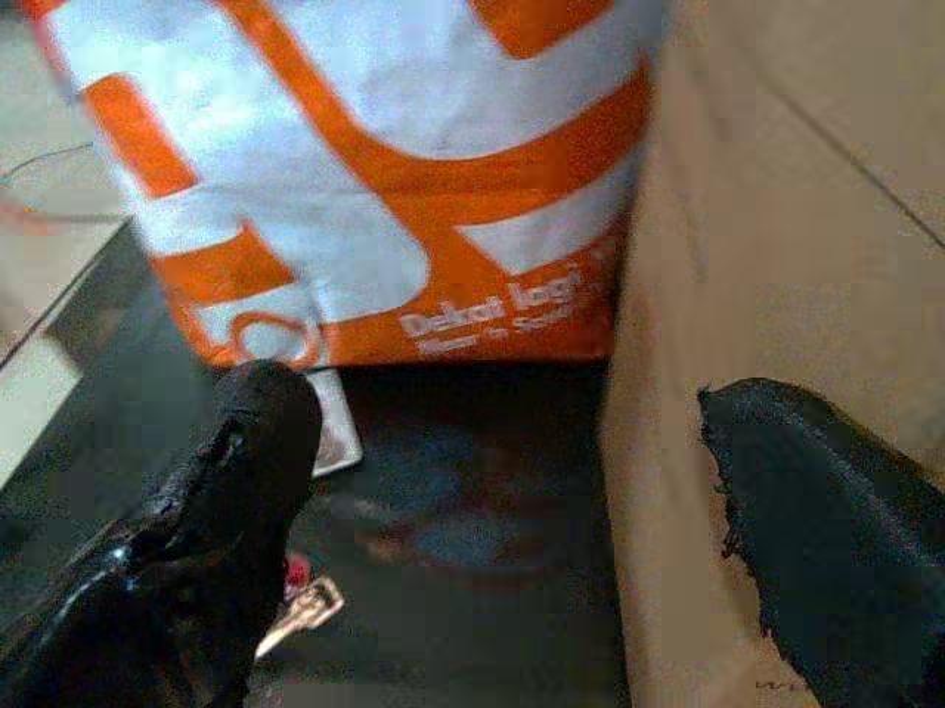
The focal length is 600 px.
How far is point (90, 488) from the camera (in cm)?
33.0
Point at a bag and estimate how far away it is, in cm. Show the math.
Position in the image: (399, 193)
Endpoints: (118, 185), (632, 185)
Span in pixels = 632 - 118 = 514 px
True span: about 23.2 cm
Depth = focal length * true span / span in pixels = 600 * 23.2 / 514 = 27.1 cm
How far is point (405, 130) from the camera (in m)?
0.23
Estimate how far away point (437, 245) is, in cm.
26.3
